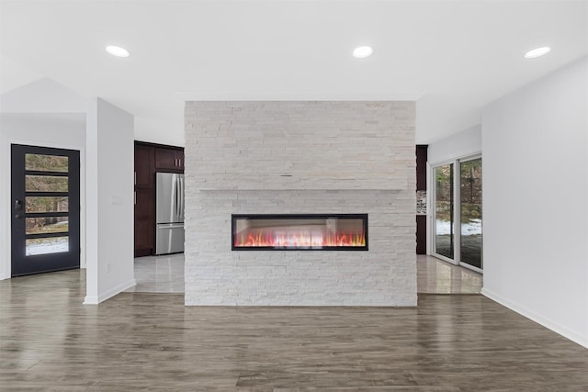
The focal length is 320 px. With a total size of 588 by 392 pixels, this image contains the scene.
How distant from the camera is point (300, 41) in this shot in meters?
2.40

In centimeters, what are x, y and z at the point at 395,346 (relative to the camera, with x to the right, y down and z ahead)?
(82, 121, 257)

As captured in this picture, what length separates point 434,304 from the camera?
3592mm

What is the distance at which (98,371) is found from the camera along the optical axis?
7.30 feet

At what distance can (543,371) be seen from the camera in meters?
2.22

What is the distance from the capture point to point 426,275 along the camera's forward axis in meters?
4.89

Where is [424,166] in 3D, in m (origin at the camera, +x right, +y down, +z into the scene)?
(2.80, -0.63, 6.86)

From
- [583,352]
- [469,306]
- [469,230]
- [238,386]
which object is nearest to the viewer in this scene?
[238,386]

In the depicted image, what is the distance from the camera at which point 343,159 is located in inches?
140

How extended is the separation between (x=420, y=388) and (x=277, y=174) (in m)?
2.32

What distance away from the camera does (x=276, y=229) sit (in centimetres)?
367

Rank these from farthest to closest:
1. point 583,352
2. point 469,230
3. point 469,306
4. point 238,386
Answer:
point 469,230, point 469,306, point 583,352, point 238,386

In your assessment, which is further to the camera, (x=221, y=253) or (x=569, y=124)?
(x=221, y=253)

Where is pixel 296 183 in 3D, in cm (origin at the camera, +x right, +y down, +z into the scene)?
(3, -14, 351)

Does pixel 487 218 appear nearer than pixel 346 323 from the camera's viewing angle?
No

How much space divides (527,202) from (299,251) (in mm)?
2430

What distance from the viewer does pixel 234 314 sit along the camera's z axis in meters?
3.33

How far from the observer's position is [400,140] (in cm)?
356

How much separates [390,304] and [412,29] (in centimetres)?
272

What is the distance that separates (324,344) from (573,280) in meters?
2.19

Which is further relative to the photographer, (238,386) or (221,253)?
(221,253)

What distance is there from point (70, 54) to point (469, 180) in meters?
5.70

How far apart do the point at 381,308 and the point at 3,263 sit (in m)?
5.48
